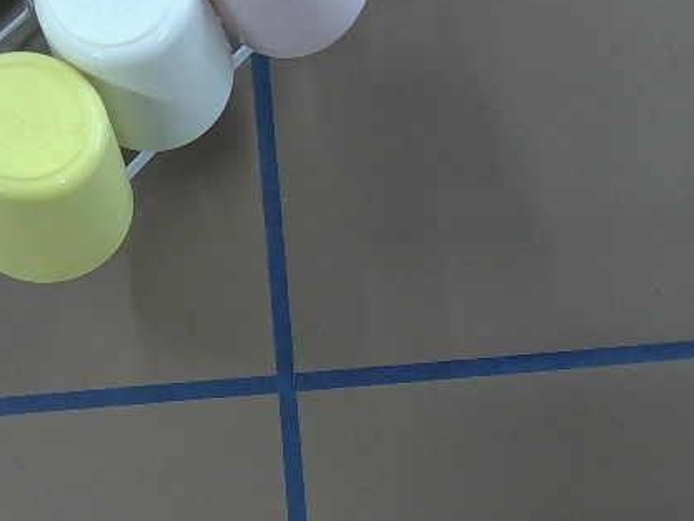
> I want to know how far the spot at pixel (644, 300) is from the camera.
42.9cm
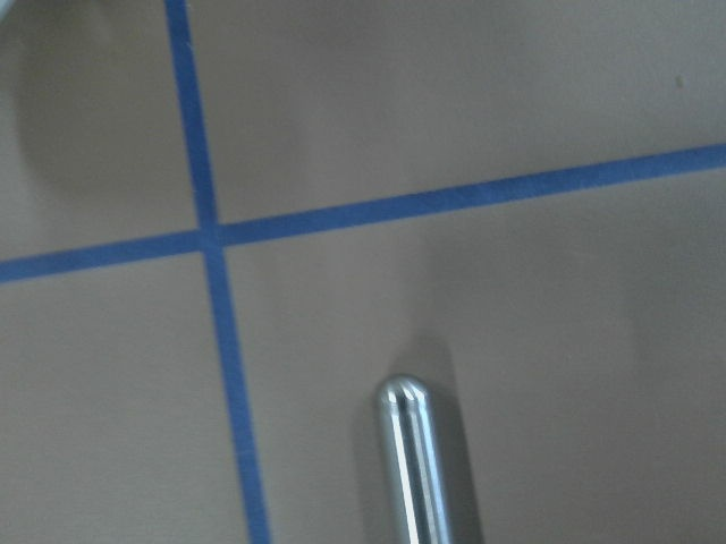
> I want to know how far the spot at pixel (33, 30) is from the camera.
23.6cm
